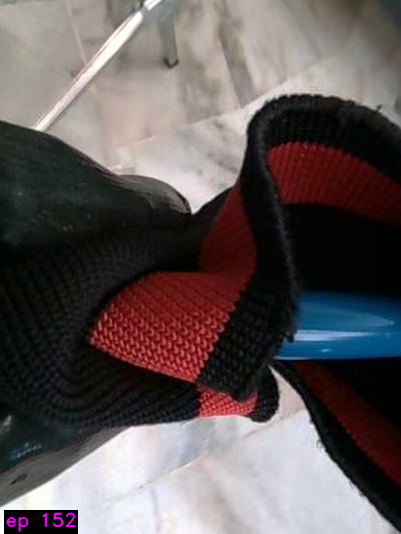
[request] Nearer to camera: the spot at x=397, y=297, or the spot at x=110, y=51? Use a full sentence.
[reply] In the comparison between the spot at x=397, y=297 and the spot at x=110, y=51, the closer to the camera is the spot at x=397, y=297.
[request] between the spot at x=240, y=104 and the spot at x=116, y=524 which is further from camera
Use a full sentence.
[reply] Checking the spot at x=240, y=104 against the spot at x=116, y=524, the farther from the camera turns out to be the spot at x=240, y=104.
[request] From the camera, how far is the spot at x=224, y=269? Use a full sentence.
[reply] Looking through the camera, the spot at x=224, y=269 is about 0.061 m away.
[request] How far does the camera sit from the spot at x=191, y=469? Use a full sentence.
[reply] The depth of the spot at x=191, y=469 is 0.872 m.
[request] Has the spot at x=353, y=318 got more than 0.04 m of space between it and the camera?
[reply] yes
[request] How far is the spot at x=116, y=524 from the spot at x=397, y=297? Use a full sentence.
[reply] The Euclidean distance from the spot at x=116, y=524 to the spot at x=397, y=297 measures 0.847 m.
